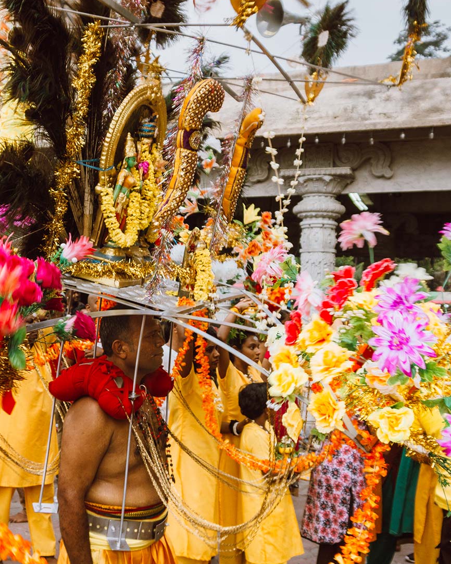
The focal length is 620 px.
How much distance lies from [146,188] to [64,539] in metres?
1.37

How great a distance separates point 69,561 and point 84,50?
1.97 meters

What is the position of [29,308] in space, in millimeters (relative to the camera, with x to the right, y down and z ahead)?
(-680, 90, 2153)

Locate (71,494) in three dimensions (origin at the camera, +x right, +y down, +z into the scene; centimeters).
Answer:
(-54, 74, 217)

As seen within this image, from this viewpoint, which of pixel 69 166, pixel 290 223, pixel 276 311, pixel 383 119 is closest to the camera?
pixel 69 166

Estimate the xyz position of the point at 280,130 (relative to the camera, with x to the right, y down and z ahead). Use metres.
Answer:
(0.60, -1.65, 6.72)

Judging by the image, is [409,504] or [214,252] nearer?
[214,252]

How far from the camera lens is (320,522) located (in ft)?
11.6

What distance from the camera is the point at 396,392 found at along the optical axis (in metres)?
1.97

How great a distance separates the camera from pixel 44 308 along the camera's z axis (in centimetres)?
232

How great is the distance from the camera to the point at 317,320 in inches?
85.3

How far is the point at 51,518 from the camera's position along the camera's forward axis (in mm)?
4706

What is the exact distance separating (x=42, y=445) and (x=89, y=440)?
2291 millimetres

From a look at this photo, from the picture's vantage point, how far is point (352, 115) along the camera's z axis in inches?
263

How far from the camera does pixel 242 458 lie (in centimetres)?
363

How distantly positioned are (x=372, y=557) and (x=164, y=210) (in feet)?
10.4

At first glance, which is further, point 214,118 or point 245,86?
point 214,118

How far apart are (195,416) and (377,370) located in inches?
80.3

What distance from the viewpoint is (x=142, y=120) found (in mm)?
2581

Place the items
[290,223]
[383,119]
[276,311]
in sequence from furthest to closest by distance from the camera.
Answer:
[290,223] > [383,119] > [276,311]

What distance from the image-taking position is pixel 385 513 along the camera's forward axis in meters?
4.20

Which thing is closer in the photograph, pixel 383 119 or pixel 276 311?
pixel 276 311
